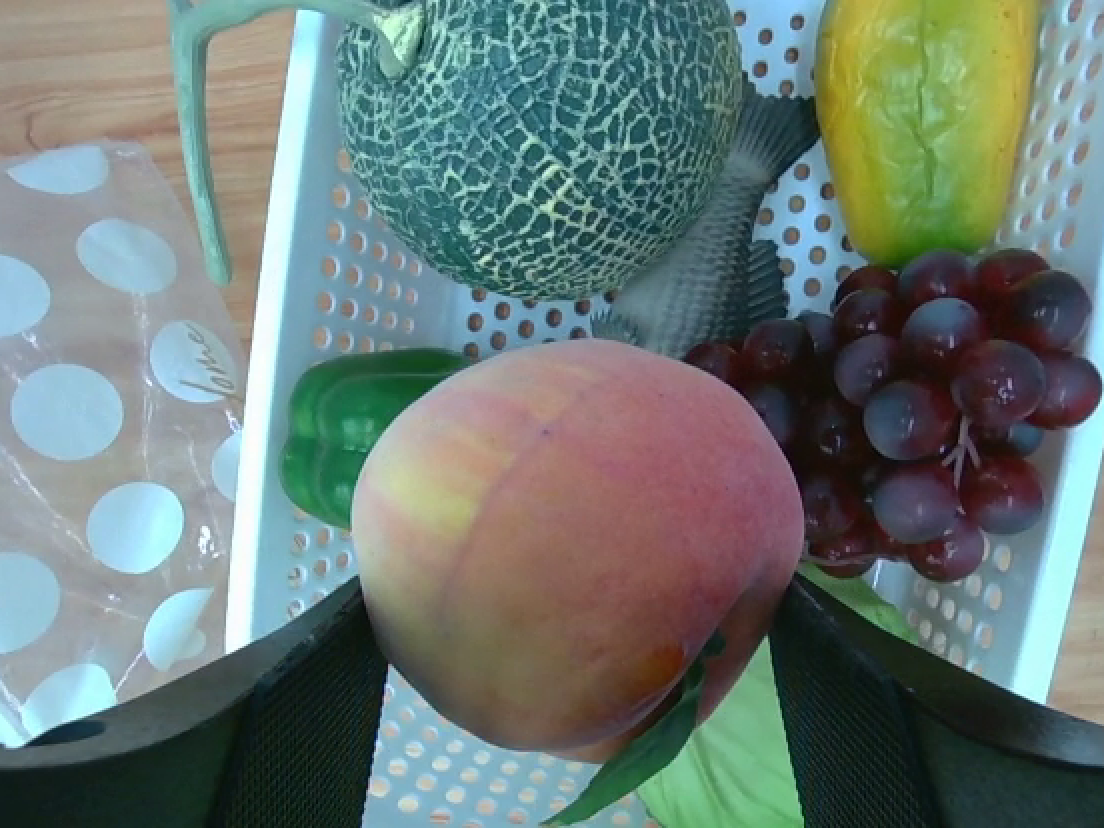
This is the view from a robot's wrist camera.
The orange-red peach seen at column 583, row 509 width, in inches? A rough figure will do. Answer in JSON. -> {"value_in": 3}
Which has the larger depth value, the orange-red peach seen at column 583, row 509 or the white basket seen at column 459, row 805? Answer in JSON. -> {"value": "white basket"}
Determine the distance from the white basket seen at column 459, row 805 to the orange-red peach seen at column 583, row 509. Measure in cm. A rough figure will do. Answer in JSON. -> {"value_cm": 20}
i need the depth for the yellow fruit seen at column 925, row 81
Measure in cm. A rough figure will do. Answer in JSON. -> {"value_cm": 22}
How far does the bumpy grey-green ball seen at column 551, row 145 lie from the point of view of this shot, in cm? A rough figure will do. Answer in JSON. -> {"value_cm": 19}
